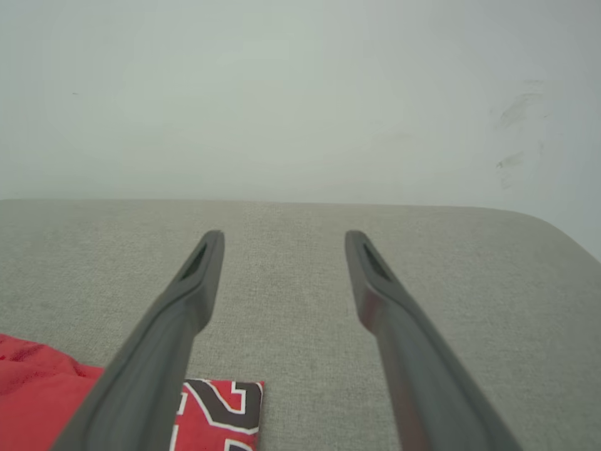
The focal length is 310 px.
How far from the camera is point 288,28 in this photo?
19.85 inches

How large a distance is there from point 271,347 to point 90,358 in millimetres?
145

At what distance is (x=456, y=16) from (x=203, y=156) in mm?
501

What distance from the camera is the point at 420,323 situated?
74 mm

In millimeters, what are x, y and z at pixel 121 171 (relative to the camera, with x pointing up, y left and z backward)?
(118, 394, -645)

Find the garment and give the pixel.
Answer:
(7, 400)

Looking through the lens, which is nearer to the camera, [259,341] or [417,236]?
[259,341]

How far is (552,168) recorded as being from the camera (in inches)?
23.39

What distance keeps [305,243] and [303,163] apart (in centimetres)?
28.5

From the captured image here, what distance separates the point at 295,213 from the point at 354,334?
222 millimetres

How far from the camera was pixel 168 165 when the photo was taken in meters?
0.63

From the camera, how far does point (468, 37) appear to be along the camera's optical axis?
49.9 centimetres

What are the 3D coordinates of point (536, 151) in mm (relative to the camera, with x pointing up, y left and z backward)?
(137, -436, -581)

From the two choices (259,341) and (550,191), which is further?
(550,191)

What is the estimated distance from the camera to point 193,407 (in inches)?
7.74

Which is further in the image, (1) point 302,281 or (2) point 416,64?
(2) point 416,64

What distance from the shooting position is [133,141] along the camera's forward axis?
24.01 inches

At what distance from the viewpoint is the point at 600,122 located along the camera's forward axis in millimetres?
548
